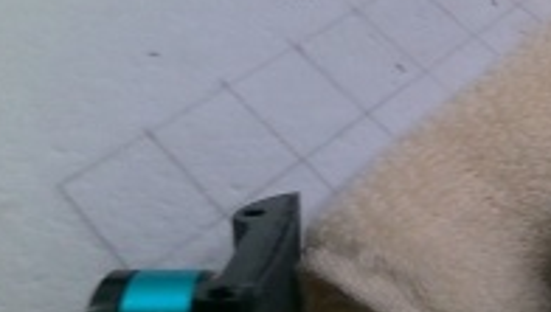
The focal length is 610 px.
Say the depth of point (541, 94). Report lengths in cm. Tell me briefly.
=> From the viewpoint of this photo, point (541, 94) is 12.9 cm away.
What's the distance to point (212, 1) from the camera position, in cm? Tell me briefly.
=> From the lens, point (212, 1) is about 14.9 cm away.
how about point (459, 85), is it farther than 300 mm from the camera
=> no
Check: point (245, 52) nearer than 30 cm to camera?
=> yes
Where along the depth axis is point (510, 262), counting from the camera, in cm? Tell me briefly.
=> Looking through the camera, point (510, 262) is about 9.4 cm away.
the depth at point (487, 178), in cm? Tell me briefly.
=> In camera coordinates, point (487, 178) has a depth of 10.7 cm.
